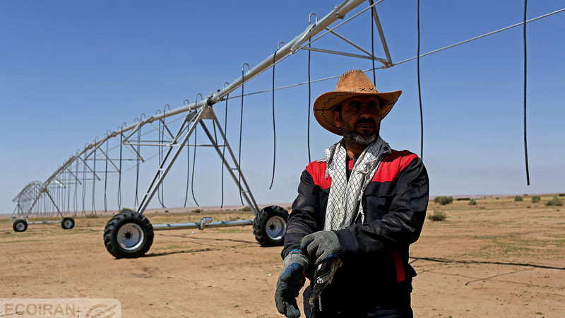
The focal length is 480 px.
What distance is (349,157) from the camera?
244 centimetres

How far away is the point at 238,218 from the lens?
38.7m

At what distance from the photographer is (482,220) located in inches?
919

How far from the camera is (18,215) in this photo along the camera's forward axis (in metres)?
33.5

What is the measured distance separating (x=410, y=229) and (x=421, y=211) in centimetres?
11

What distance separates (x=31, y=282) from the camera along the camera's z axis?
8250 millimetres

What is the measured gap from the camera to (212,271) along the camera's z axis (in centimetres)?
907

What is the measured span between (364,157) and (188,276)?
694 cm

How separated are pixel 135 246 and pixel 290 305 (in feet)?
32.7

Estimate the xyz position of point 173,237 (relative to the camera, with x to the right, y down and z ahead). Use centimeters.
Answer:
(-404, 292, 1762)

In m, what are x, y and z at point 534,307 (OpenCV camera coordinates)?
(3.06, 1.79, 5.77)

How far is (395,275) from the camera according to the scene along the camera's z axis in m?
2.14

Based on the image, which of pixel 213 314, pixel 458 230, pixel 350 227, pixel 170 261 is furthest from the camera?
pixel 458 230

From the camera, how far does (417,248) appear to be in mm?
11695

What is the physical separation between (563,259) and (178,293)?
7.42 meters

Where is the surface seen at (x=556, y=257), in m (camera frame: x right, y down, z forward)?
(5.56, 2.00, 9.64)

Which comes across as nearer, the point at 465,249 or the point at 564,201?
the point at 465,249

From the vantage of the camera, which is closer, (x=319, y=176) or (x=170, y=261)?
(x=319, y=176)

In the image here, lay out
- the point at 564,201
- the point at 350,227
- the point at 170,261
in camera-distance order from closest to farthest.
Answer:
1. the point at 350,227
2. the point at 170,261
3. the point at 564,201

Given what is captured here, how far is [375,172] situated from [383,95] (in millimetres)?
456

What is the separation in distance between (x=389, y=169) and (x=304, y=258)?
60 centimetres

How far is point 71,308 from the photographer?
6.16 m

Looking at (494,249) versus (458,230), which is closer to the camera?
(494,249)
